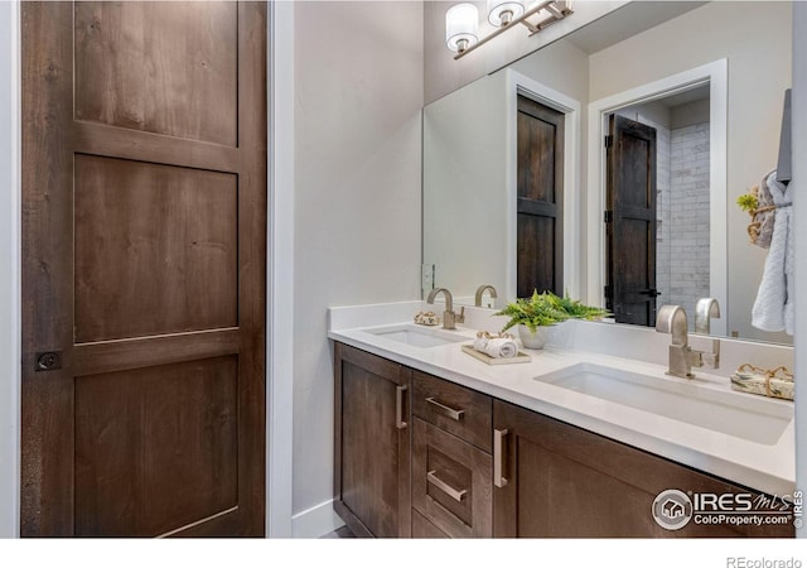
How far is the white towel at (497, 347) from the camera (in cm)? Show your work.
Opposite edges: (481, 351), (518, 351)
Physical span ≈ 11.7 cm
Apparent span = 518 - 481 = 37 px
Focal length ≈ 410 px
Depth = focal length * physical span / apparent span = 410 * 11.7 / 37 = 129.6 cm
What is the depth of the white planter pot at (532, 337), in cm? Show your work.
Opposite edges: (517, 331), (550, 331)
Physical span ≈ 11.4 cm
Apparent span = 550 - 517 = 33 px
Depth = focal length * physical span / apparent span = 410 * 11.4 / 33 = 141.6 cm
